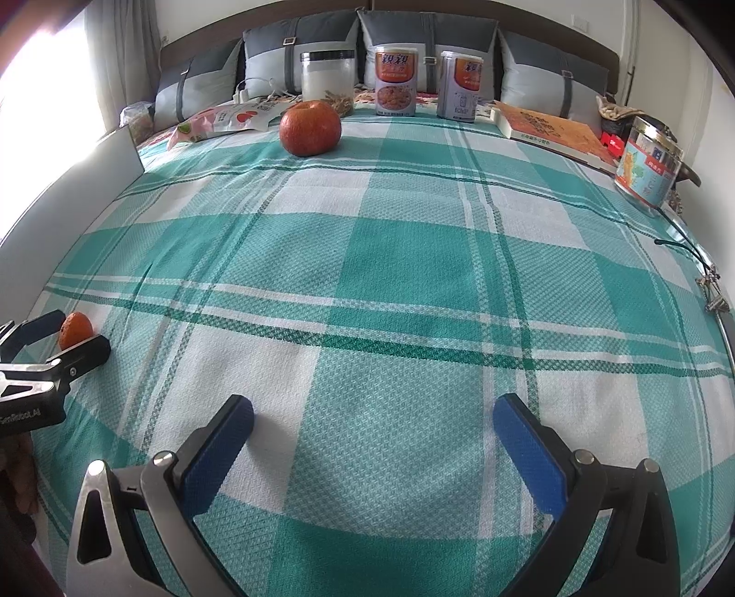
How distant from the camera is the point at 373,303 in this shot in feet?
0.461

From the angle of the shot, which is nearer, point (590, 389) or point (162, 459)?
point (162, 459)

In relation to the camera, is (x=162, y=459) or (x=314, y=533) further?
(x=314, y=533)

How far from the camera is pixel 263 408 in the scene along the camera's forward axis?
0.356 ft

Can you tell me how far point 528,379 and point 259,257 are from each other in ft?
0.528

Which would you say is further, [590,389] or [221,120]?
[221,120]

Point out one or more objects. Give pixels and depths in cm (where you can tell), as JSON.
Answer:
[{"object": "larger red-orange fruit", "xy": [311, 128], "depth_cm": 22.8}, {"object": "clear jar", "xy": [327, 78]}]

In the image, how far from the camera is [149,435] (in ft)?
0.313

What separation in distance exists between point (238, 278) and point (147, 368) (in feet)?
0.249

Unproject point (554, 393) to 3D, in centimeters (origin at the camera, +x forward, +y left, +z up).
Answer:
(10.8, -8.5, -3.6)

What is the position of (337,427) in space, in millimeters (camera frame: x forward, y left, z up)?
(104, 13, -44)

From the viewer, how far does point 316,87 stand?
1.070ft

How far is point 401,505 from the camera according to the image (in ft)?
0.281

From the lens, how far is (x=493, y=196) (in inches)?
8.10

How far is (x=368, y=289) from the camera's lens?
14.6 centimetres

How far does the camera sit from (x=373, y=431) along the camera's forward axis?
0.103 metres

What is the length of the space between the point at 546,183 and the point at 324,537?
33.6 centimetres

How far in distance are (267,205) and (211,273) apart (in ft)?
0.247
